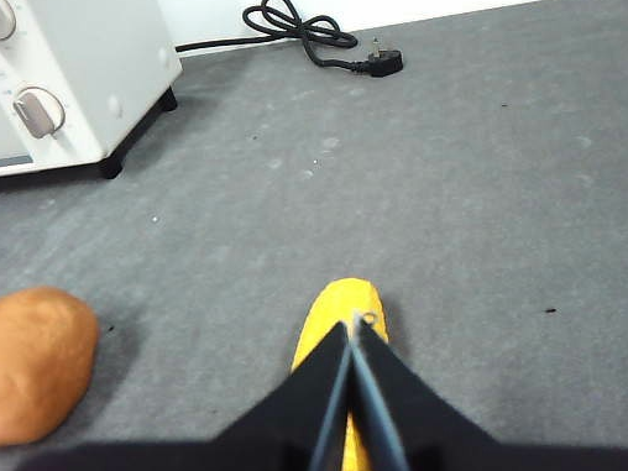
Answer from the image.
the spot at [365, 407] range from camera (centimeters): 10.1
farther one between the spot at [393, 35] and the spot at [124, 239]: spot at [393, 35]
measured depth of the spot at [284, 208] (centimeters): 40.9
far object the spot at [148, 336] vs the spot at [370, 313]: spot at [148, 336]
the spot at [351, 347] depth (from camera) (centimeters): 11.2
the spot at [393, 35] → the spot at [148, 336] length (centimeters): 50.0
